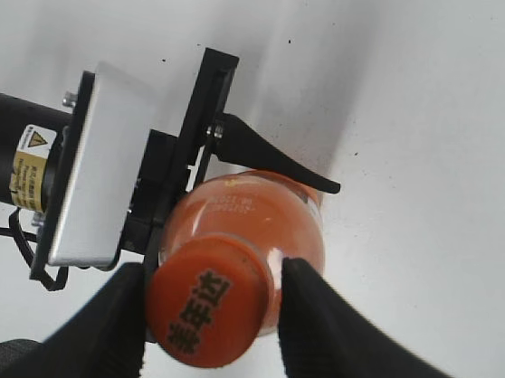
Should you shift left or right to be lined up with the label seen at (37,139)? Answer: Left
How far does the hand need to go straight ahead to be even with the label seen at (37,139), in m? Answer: 0.109 metres
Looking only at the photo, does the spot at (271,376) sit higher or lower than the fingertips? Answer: Lower
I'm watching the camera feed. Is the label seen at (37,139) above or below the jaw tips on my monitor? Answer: Above
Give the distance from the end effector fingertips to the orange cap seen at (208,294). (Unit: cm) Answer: 2.0 centimetres
